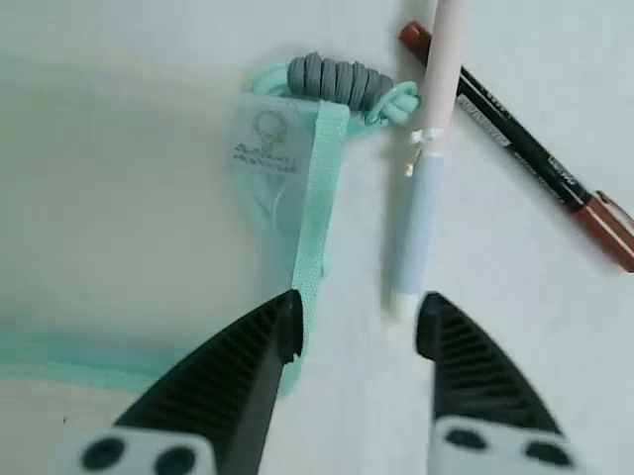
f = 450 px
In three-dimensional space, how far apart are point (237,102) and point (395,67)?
6.5 cm.
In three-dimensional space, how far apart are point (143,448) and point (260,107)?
13.9 cm.
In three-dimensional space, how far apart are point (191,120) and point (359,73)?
7.0 cm.
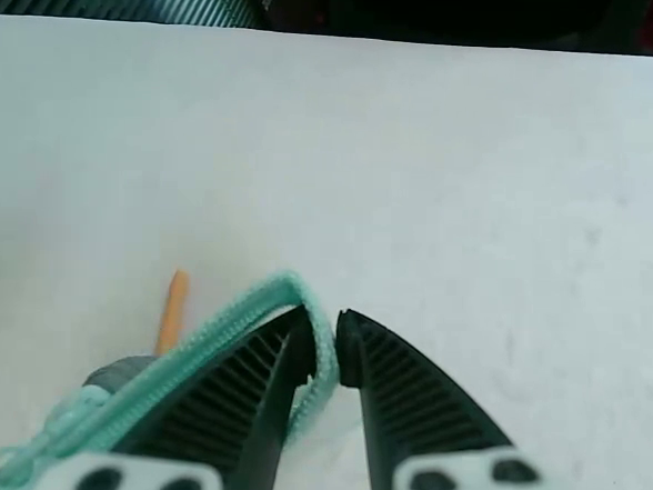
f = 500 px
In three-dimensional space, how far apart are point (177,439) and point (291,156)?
28.5 cm.
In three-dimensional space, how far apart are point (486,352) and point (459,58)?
20.7 cm.
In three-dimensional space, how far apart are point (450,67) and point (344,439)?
26.0 cm.
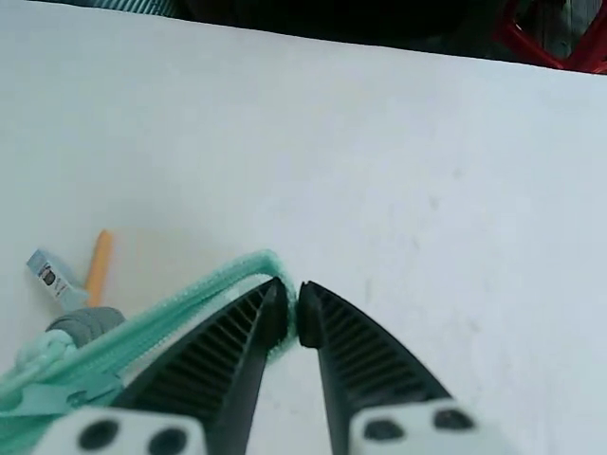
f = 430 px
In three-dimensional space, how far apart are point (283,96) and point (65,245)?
22.0 cm.
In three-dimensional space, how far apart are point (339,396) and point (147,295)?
27.6 cm.
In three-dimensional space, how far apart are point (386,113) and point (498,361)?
21.3 cm.
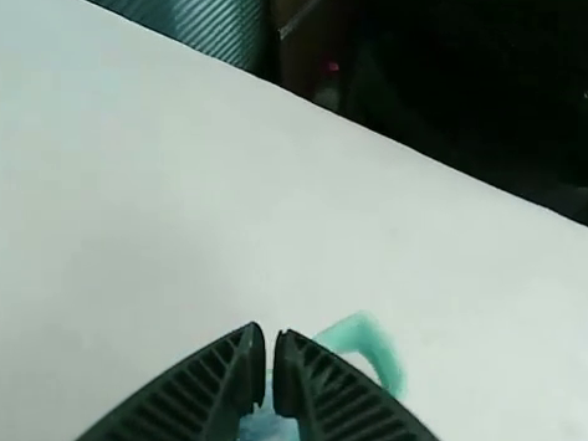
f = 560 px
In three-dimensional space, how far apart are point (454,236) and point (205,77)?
20.2 cm.
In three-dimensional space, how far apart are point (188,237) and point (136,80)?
12.9 cm.
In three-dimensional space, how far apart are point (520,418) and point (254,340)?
22.7 cm.
